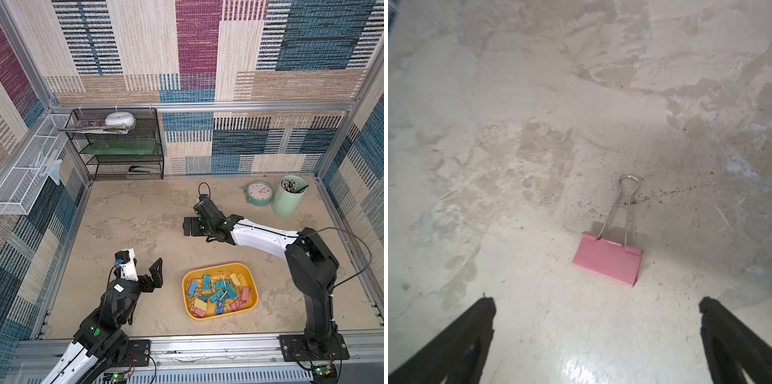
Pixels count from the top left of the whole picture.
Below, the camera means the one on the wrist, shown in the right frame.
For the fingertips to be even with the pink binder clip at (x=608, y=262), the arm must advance 3in.
